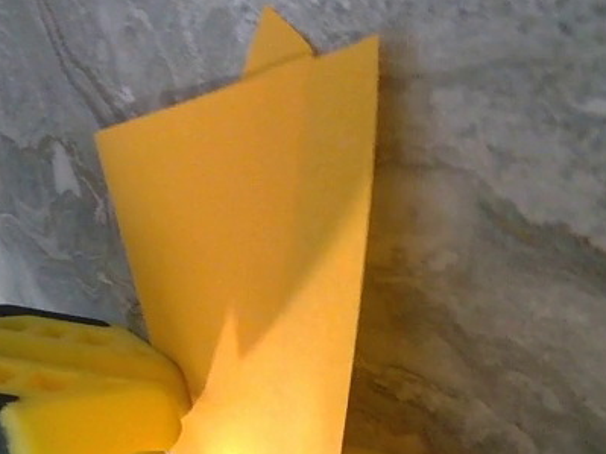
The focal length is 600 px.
What's the depth of point (454,23) in this frame? Roughly is fine. Tell me briefly. Answer: About 76 mm from the camera.
Point (278,154) and point (66,386): distance? Roughly is fine. Tell me briefly. Answer: 75 mm
Point (173,269) is how far from the camera? Roughly is fine. Tell me briefly. Answer: 140 mm from the camera.
Estimate the distance from the camera to point (325,290). Roughly is fine. Tell me briefly. Answer: Roughly 101 mm.
